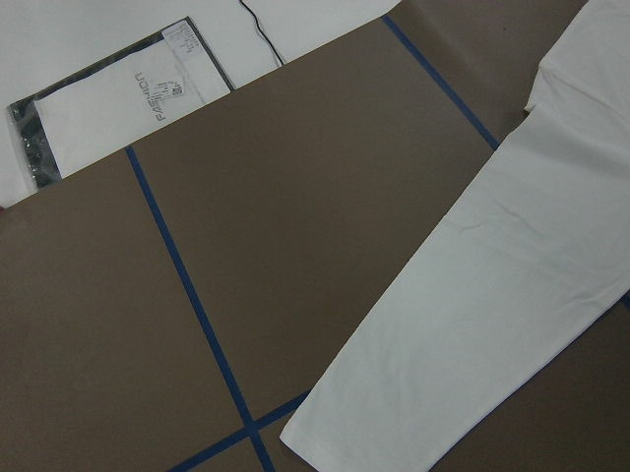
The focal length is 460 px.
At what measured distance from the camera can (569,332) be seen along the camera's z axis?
465 millimetres

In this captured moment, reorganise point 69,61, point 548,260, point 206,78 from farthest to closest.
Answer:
point 69,61
point 206,78
point 548,260

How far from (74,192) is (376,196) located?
0.391 meters

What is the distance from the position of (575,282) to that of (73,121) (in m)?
0.782

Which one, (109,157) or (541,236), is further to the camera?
(109,157)

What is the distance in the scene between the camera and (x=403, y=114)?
583 mm

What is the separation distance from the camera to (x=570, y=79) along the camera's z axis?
0.571 metres

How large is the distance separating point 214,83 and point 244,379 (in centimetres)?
50.8

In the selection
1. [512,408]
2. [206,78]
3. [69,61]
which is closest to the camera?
[512,408]

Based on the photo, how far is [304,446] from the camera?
1.491 feet

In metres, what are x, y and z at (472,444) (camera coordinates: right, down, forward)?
(0.150, 0.198, 0.439)

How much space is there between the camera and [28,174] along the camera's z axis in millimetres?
741

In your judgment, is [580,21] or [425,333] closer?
[425,333]

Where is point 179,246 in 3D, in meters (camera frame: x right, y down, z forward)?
(-0.164, 0.009, 0.551)

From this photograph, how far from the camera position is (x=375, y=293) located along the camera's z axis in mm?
503

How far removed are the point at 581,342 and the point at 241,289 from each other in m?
0.360

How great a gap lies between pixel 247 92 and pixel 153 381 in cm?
38.5

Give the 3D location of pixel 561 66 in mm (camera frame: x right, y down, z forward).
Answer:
(312, -219, 580)

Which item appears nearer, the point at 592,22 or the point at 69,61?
the point at 592,22

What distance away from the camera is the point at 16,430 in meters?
0.493

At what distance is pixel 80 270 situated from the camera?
55.5 cm

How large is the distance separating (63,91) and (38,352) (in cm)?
49.3

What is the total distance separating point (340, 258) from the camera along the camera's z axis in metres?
0.522
